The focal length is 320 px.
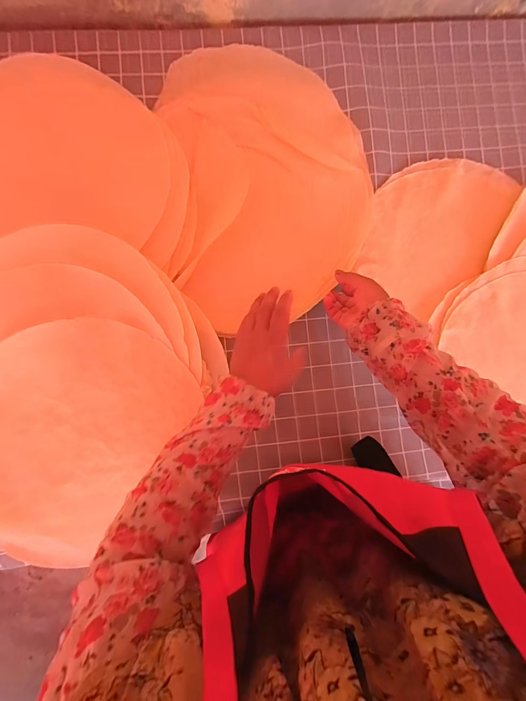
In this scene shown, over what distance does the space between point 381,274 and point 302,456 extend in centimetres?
33.2

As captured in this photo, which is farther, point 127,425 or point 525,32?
point 525,32

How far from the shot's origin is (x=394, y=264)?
1.798 feet

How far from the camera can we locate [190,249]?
1.644 feet

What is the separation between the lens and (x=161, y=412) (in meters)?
0.499

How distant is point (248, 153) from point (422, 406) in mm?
461

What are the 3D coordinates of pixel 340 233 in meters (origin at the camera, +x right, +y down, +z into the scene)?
(0.128, -0.194, 0.531)

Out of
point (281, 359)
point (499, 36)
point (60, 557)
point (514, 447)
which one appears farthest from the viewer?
point (499, 36)

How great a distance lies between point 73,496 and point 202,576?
310 mm

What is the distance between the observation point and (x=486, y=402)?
32.3 cm

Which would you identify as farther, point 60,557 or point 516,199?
point 516,199

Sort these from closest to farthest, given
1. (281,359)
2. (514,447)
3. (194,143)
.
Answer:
(514,447) < (281,359) < (194,143)

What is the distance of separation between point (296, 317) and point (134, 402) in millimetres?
288

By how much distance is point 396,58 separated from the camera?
0.577m

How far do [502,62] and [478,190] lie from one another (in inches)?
10.42

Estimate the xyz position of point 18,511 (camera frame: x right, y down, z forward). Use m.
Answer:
(-0.351, 0.231, 0.459)

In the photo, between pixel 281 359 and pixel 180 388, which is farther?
pixel 180 388

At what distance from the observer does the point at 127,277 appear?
18.81 inches

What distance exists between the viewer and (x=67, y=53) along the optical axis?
530mm

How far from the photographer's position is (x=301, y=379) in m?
0.533

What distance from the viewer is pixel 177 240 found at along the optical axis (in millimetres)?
499

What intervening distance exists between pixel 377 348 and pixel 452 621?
0.271 meters

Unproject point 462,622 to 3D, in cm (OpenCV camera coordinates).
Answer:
(10.1, 13.7, 16.2)
